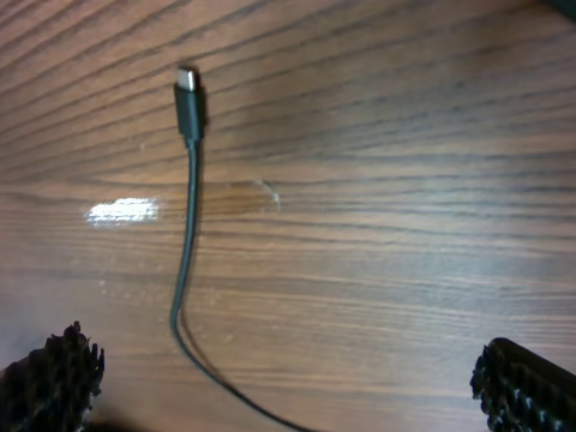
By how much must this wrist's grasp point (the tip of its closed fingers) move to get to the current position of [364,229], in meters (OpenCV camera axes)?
(0.032, -0.028, 0.076)

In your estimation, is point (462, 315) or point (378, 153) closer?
point (378, 153)

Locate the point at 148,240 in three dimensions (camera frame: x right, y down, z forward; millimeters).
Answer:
(-80, 14, 226)

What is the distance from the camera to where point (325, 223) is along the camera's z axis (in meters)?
0.176

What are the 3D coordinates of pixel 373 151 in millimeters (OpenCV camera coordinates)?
(32, -24, 146)

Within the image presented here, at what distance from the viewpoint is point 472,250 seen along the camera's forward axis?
0.160 meters

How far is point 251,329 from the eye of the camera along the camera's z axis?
0.827 feet

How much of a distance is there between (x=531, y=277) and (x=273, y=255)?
117 mm

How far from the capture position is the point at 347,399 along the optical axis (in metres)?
0.270

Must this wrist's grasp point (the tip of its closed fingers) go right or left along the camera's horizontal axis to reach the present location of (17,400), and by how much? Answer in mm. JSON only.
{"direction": "left", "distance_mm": 49}

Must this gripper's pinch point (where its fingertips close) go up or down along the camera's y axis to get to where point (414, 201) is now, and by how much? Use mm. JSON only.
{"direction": "up", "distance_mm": 40}

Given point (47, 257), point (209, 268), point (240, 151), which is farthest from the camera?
point (47, 257)

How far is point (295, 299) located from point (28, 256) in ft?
0.677

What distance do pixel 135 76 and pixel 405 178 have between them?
116 mm

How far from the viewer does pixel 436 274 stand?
174mm

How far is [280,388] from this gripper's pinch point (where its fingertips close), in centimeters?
21.9

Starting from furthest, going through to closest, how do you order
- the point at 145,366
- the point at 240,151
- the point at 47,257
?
the point at 145,366, the point at 47,257, the point at 240,151

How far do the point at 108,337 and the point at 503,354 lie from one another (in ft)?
1.069

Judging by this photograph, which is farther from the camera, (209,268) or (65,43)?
(209,268)

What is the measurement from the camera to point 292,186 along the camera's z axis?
169 millimetres

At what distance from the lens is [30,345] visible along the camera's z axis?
40.8 centimetres

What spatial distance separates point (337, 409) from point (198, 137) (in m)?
0.227

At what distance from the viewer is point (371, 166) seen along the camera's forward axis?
15.0cm

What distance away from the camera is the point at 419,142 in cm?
13.8

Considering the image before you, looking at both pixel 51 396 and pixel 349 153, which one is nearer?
pixel 51 396

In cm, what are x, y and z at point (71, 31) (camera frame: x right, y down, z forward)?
(-8.6, -7.3, 15.5)

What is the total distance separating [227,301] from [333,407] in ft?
0.399
